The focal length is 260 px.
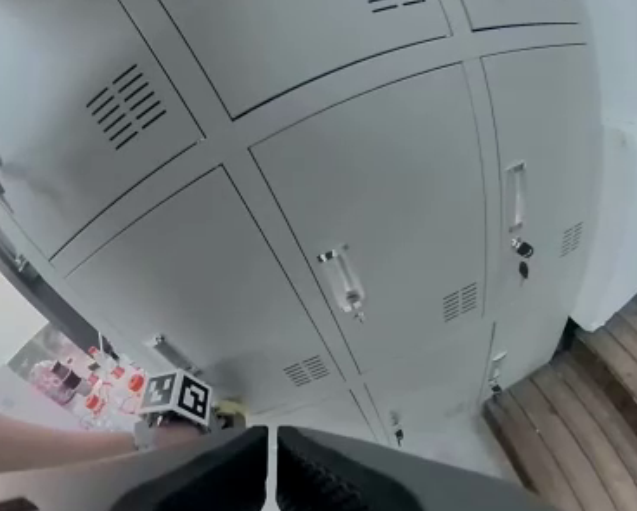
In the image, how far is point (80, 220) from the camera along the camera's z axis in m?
0.235

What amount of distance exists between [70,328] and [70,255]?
3.864 ft

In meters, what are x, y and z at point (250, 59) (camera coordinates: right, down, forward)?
(-0.058, -0.189, 0.223)

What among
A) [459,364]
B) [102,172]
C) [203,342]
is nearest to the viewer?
[102,172]

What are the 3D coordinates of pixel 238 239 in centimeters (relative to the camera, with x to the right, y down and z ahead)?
(-9.3, -2.0, 29.8)

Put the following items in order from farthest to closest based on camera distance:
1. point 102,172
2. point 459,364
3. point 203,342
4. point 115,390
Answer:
point 115,390, point 459,364, point 203,342, point 102,172

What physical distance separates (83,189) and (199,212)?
0.451 ft

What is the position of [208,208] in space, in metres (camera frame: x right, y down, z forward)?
(-0.119, -0.054, 0.274)

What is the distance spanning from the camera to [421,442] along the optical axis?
0.721 meters

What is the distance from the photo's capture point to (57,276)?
0.249 m

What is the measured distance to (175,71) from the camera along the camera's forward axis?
209mm

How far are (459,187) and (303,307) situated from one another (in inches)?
10.37

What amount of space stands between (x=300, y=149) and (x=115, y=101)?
0.195 meters

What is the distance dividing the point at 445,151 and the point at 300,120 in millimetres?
177

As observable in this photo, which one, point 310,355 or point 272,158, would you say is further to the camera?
point 310,355

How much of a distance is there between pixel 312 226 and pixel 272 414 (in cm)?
40.0

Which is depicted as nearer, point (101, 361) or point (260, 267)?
point (260, 267)

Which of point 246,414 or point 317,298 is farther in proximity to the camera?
point 246,414

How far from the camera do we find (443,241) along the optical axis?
0.367 metres

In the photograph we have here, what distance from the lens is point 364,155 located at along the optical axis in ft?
0.953

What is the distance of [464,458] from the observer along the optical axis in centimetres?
63.6

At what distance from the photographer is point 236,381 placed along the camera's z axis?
0.401 meters

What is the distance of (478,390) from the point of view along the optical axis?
0.624 meters
